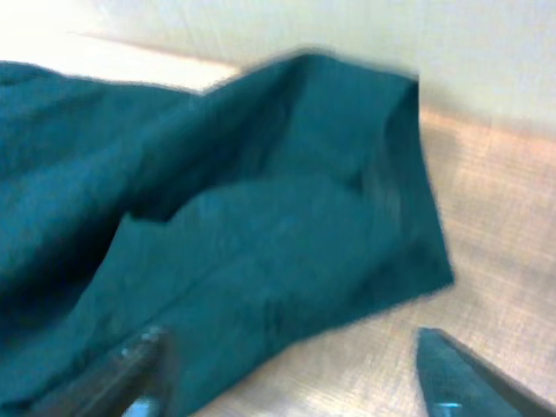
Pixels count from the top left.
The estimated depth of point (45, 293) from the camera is twenty-two centimetres.
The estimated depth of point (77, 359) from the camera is twenty centimetres.
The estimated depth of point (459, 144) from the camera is twenty-six centimetres.
